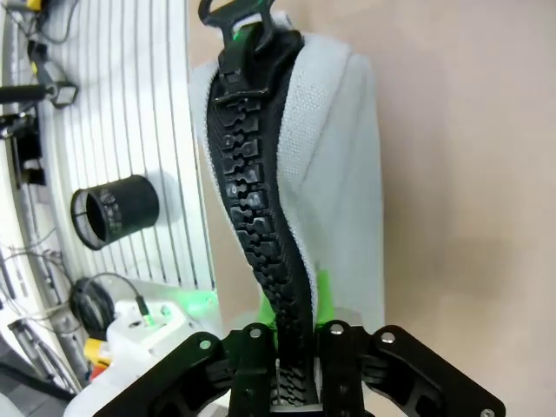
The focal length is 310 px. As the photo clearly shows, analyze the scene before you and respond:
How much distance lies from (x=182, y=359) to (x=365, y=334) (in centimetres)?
6.3

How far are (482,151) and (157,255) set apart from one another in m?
0.432

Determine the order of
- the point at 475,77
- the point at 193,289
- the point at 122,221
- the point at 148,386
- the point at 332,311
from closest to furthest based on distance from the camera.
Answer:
the point at 148,386 < the point at 332,311 < the point at 475,77 < the point at 122,221 < the point at 193,289

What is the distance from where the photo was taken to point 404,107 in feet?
0.513

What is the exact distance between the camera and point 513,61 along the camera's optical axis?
12.5cm

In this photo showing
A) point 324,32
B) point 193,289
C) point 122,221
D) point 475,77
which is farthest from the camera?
point 193,289

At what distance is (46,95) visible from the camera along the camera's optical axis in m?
0.326

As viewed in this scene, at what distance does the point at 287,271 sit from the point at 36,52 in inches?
26.66

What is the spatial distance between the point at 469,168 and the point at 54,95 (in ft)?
1.568

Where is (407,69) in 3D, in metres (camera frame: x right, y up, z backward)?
(0.070, 0.079, -0.150)

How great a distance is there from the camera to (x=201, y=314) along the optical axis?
436 millimetres

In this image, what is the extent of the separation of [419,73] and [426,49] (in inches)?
0.57

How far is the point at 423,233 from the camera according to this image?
0.559 feet

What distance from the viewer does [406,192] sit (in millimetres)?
169

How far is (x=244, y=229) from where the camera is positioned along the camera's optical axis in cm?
9.9

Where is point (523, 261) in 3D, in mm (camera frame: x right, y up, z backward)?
(148, -28, -150)

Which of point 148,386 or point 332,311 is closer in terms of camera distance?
point 148,386

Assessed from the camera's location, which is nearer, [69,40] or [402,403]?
[402,403]

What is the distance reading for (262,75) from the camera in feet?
0.301

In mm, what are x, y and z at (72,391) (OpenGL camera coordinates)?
(-504, -432, -574)

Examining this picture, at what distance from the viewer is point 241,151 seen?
9.1 cm

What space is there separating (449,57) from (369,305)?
14.6cm

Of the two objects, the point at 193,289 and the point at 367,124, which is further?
the point at 193,289
